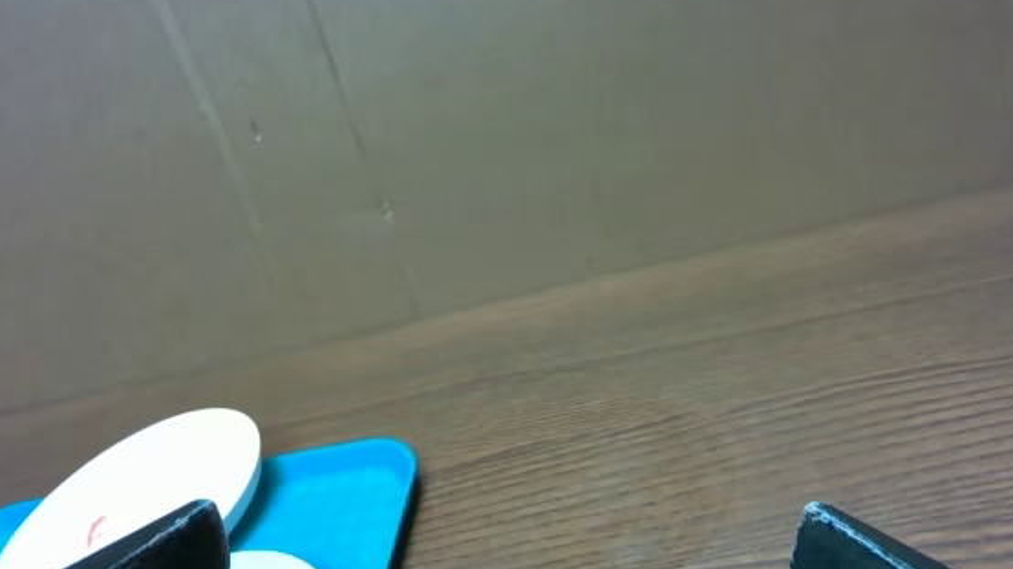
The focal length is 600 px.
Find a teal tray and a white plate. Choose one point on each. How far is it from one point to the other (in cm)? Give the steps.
Teal tray: at (331, 511), depth ≈ 39.6 cm
White plate: at (185, 461), depth ≈ 46.8 cm
Gap across the image ≈ 13.9 cm
Depth gap = 46.8 − 39.6 = 7.2 cm
Distance = √(gap across the image² + depth gap²) = √(13.9² + 7.2²) = 15.7 cm
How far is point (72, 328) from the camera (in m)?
0.699
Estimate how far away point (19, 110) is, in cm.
58.9
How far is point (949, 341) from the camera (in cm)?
37.6
